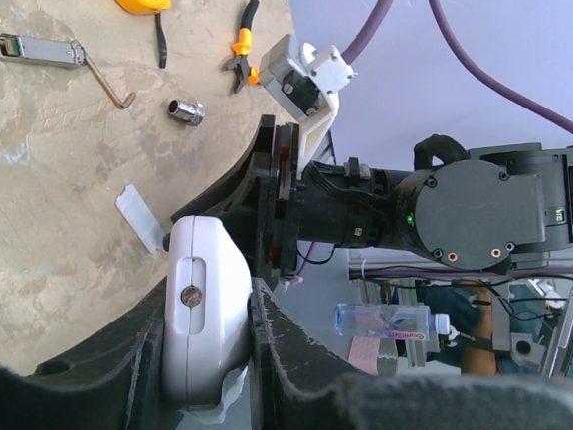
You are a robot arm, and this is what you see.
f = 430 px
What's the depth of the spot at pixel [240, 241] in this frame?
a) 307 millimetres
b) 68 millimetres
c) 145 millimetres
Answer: a)
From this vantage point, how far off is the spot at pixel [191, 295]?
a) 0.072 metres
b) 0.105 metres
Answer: b)
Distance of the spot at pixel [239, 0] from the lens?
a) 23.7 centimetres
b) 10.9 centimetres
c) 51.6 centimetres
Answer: c)
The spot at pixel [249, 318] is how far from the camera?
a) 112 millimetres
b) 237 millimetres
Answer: a)
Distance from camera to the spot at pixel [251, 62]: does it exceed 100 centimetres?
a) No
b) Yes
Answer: a)
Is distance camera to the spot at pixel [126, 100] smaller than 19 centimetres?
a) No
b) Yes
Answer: a)
